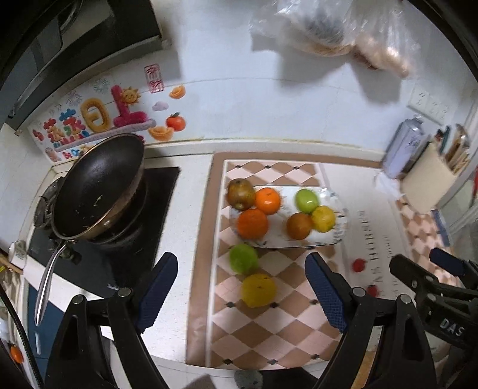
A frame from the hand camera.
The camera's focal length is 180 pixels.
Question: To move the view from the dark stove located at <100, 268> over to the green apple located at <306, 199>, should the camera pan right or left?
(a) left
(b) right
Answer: (b) right

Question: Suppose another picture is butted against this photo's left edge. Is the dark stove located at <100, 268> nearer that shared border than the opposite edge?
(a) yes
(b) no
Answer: (a) yes

